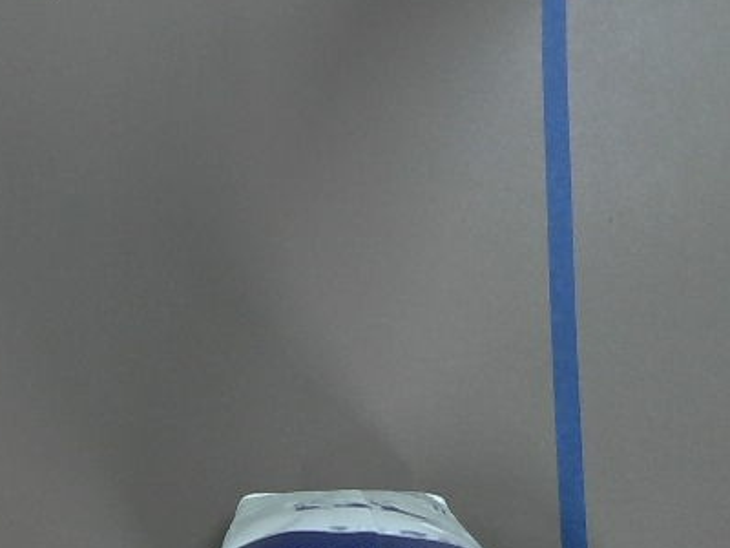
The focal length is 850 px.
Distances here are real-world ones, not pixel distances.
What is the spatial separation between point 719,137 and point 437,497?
7.36 inches

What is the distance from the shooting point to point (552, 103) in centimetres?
35.5

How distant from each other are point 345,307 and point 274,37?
114mm

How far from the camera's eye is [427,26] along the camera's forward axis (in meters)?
0.357

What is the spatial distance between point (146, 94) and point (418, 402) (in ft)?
0.540

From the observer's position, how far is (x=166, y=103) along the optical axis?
1.128 ft

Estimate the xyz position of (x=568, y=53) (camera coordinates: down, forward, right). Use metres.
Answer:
(-0.090, 0.360, 0.083)

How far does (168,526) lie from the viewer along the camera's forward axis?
12.45 inches

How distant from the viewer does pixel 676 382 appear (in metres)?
0.340

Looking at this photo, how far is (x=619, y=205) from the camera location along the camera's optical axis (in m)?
0.351

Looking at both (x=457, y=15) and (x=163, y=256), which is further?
(x=457, y=15)

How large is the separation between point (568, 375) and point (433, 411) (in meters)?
0.055

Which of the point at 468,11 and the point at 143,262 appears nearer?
the point at 143,262

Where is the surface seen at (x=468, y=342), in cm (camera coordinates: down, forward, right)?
(2.7, 33.7, 4.1)

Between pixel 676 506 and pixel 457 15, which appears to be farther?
pixel 457 15

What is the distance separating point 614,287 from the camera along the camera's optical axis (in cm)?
34.5

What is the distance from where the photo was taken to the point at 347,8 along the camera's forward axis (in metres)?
0.356

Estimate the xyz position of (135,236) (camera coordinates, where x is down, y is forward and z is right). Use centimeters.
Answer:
(-1.5, 33.4, -9.1)

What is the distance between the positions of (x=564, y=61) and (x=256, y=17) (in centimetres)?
12.7

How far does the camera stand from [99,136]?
34.0cm

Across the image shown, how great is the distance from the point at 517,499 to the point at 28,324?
20.2cm
